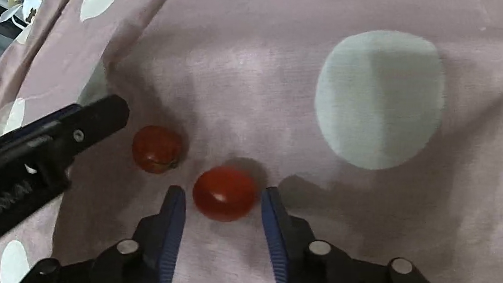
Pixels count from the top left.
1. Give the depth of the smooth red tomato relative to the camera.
about 11.6 centimeters
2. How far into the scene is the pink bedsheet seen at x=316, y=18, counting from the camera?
about 16.0 centimeters
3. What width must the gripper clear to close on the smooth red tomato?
about 2.7 centimeters
